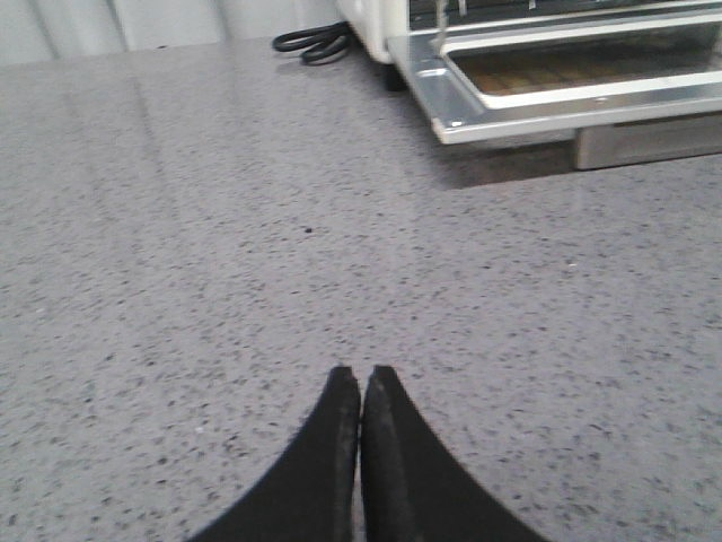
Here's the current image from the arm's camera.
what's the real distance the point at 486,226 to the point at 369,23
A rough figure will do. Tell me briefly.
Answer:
Around 20 centimetres, point to point.
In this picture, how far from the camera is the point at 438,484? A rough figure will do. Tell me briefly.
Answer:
Close to 7 centimetres.
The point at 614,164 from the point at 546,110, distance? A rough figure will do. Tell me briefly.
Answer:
Roughly 5 centimetres in a straight line.
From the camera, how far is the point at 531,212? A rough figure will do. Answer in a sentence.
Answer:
It's about 26 centimetres away.
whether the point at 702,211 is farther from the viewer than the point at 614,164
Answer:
nope
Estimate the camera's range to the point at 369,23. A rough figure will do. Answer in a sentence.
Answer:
It's 38 centimetres away.
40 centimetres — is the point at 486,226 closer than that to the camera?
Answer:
yep
